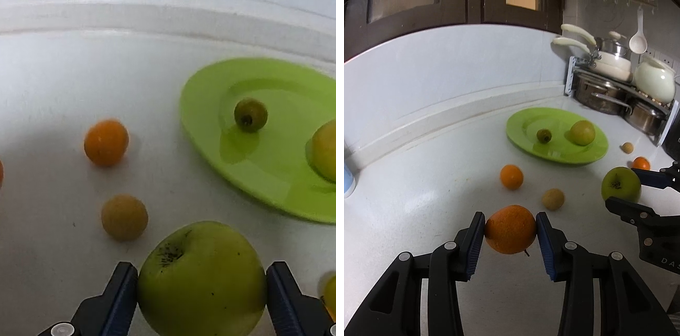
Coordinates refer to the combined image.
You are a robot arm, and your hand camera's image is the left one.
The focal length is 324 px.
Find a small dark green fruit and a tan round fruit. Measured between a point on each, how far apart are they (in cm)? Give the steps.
Small dark green fruit: pixel (250, 114), depth: about 25.8 cm
Tan round fruit: pixel (123, 217), depth: about 18.2 cm
Gap across the image: about 11.3 cm
Depth gap = 25.8 - 18.2 = 7.6 cm
Total distance = sqrt(gap across the image^2 + depth gap^2) = sqrt(11.3^2 + 7.6^2) = 13.6 cm
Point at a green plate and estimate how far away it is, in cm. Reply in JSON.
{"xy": [270, 188], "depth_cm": 22.0}
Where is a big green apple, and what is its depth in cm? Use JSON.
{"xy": [202, 285], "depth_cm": 10.0}
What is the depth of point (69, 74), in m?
0.310
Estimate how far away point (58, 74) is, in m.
0.309
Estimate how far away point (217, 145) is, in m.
0.242
